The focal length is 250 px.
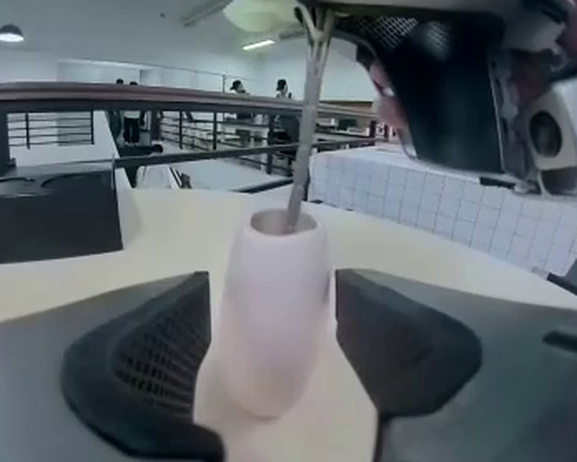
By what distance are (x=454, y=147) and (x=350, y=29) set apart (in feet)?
0.23

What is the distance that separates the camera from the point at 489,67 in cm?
6.6

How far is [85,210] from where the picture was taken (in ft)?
0.80

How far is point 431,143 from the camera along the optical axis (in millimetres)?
98

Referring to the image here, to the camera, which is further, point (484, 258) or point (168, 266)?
point (484, 258)

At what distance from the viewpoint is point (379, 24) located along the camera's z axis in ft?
0.25

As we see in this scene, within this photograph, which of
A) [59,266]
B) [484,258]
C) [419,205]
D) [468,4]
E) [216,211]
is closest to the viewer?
[468,4]

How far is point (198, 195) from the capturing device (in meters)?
0.50

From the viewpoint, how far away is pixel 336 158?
3.414ft

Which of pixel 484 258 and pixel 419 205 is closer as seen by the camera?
pixel 484 258

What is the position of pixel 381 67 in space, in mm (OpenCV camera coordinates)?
(41, -67, 87)

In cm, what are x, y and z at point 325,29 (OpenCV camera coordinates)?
(1.6, -8.1, 8.0)

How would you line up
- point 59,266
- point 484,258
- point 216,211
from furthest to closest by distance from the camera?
1. point 216,211
2. point 484,258
3. point 59,266

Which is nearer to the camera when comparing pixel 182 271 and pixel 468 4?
pixel 468 4

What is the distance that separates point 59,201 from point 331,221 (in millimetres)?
395

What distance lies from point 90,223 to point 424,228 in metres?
0.99

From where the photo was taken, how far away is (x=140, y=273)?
258 mm

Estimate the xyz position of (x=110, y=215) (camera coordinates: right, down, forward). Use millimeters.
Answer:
(-210, -8, 263)

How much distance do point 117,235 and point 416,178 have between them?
914 mm

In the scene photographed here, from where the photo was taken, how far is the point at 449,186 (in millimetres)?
794

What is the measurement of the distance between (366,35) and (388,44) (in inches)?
0.41

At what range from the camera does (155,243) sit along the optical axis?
315mm

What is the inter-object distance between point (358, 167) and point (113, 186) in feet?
2.98
